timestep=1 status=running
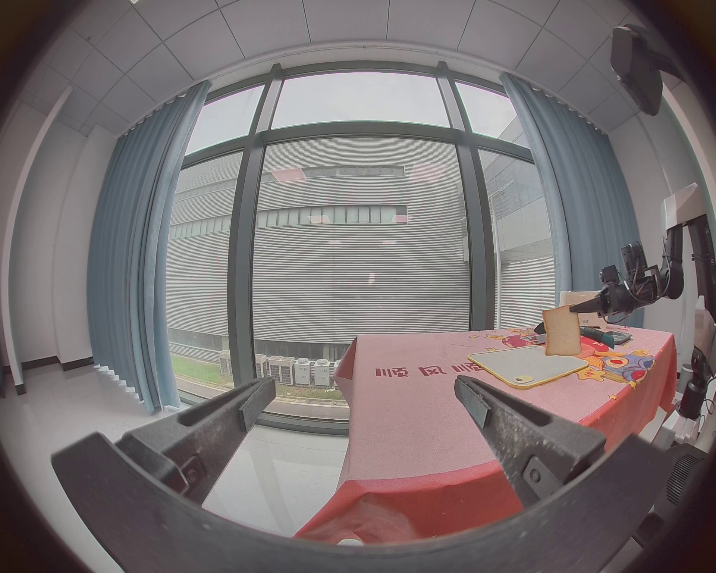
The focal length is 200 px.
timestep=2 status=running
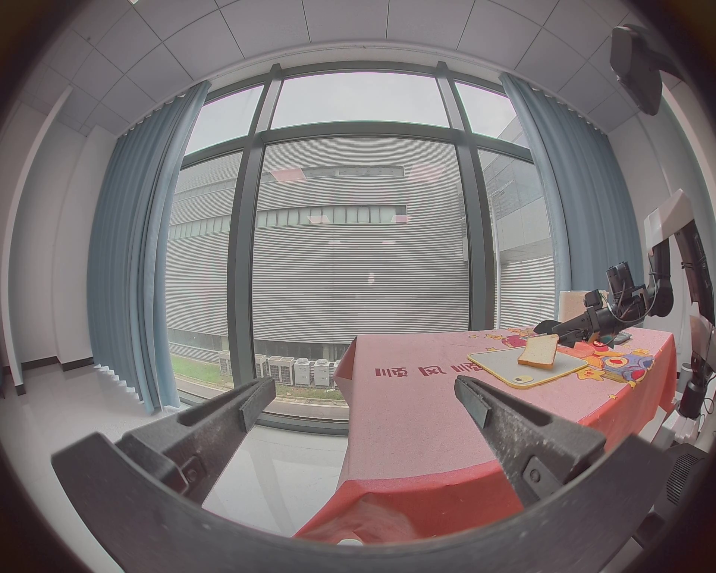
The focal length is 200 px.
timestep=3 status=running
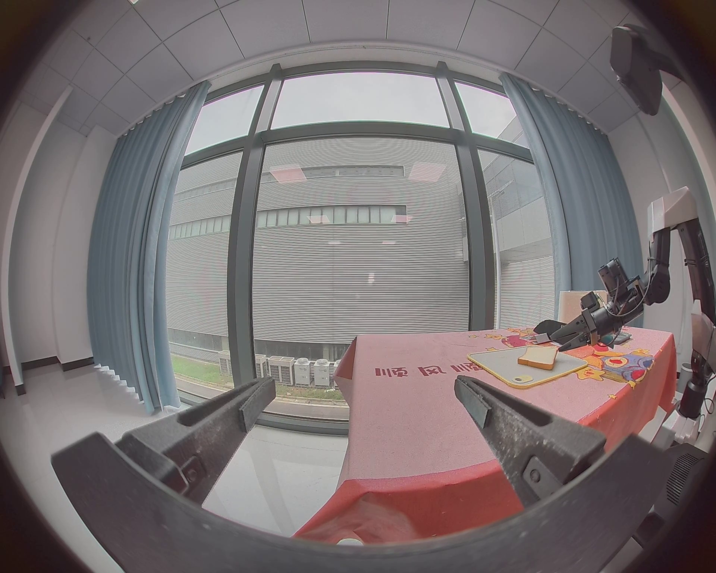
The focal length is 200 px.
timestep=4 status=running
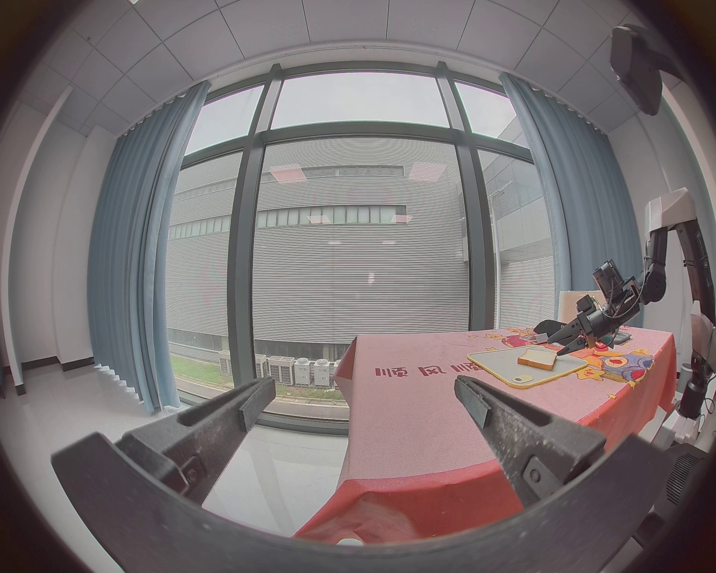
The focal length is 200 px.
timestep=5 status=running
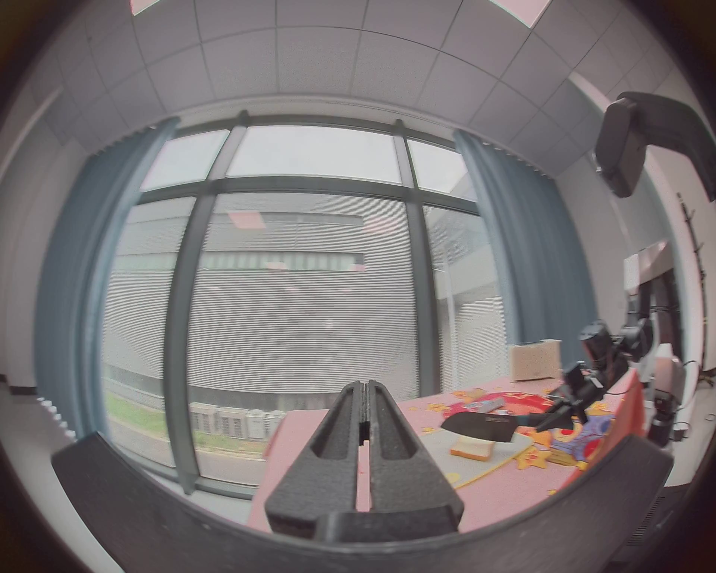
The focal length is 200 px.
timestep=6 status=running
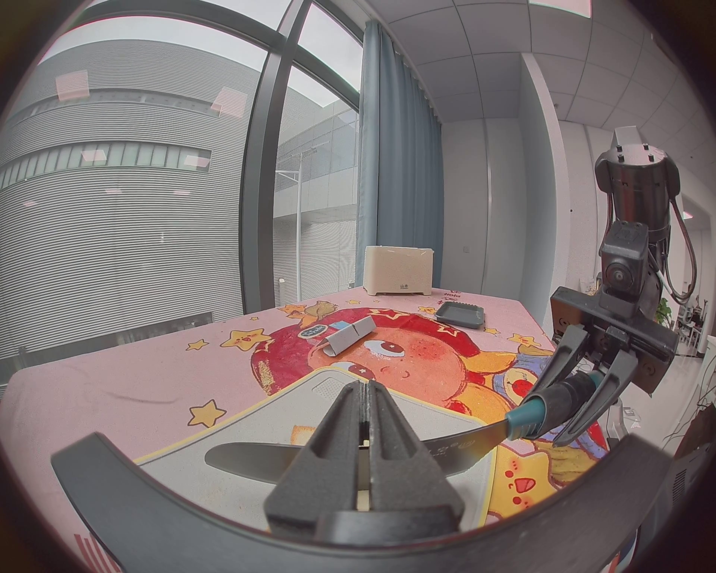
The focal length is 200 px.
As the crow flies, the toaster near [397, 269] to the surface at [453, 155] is 2.783 metres.
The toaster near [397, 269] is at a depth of 0.625 metres.
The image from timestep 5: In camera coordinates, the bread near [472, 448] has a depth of 0.281 metres.
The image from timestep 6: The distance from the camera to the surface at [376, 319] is 0.417 metres.
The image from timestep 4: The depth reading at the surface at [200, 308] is 1.123 metres.
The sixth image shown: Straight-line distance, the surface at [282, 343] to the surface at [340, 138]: 1.306 metres.
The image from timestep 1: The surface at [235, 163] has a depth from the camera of 1.104 metres.
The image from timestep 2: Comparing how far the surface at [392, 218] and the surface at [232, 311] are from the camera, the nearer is the surface at [232, 311].
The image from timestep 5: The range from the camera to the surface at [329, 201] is 1.289 metres.
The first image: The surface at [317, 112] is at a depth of 1.169 metres.
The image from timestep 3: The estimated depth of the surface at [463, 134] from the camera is 1.032 metres.
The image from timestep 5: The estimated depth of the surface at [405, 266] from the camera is 1.287 metres.
